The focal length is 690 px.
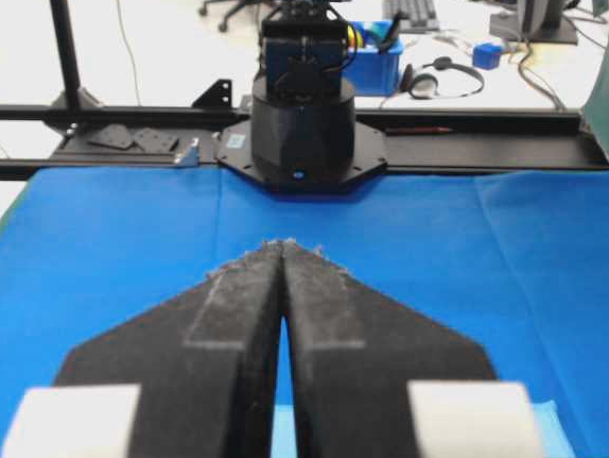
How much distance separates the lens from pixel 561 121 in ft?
2.599

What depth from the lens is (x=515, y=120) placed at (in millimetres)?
792

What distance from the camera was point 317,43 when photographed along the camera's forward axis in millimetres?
573

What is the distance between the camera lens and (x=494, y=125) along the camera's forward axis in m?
0.795

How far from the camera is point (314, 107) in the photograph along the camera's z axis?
61.5 centimetres
